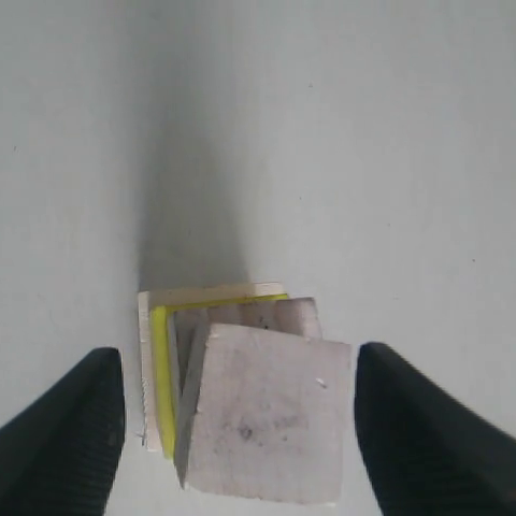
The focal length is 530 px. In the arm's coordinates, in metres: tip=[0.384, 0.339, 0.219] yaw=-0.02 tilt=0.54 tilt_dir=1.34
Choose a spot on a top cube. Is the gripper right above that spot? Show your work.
Top cube: at (262, 414)
Where the gripper would land: (230, 380)
Error right in the image ≈ 0.008 m
Error up in the image ≈ -0.008 m
Image right, in the arm's axes = (cos(yaw), sin(yaw)) = (cos(-0.02), sin(-0.02)) = (1.000, -0.020)
Image up, in the arm's axes = (-sin(yaw), cos(yaw)) = (0.020, 1.000)
Move = error right × image right + error up × image up = 0.008 × (1.000, -0.020) + (-0.008) × (0.020, 1.000) = (0.008, -0.008) m
New position = tip + move = (0.384, 0.339) + (0.008, -0.008) = (0.392, 0.331) m
Distance to move = √(0.008² + (-0.008)²) = 0.011 m
Lined up (within 0.02 m)? 0.011 < 0.02, so yes
